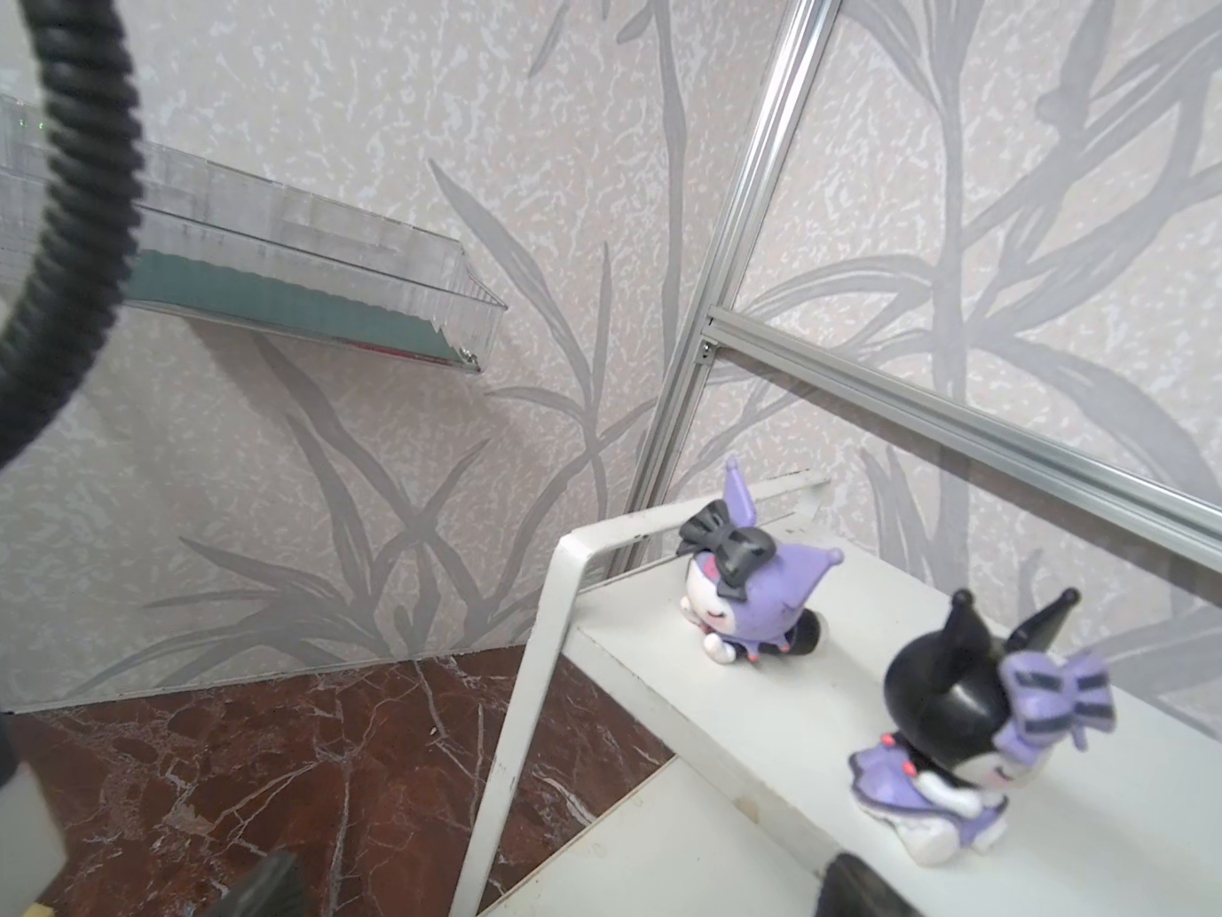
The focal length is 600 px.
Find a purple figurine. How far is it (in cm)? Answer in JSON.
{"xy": [755, 579], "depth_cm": 16.7}
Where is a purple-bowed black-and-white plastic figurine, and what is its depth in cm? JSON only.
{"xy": [980, 697], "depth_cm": 12.7}
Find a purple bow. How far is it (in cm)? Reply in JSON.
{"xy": [1057, 693], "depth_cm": 11.8}
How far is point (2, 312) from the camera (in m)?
0.417
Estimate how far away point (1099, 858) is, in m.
0.156
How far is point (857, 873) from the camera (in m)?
0.084
